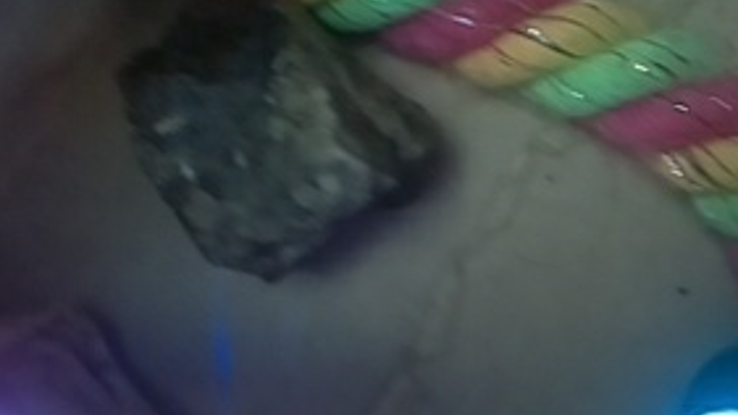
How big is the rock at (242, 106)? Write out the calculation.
Actual span ≈ 3.4 cm
Edge pixels: (169, 30), (349, 219)
Apparent span = √((349 − 169)² + (219 − 30)²) = 261 px
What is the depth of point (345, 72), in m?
0.110
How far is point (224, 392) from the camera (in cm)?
12.3
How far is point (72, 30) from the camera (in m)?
0.127
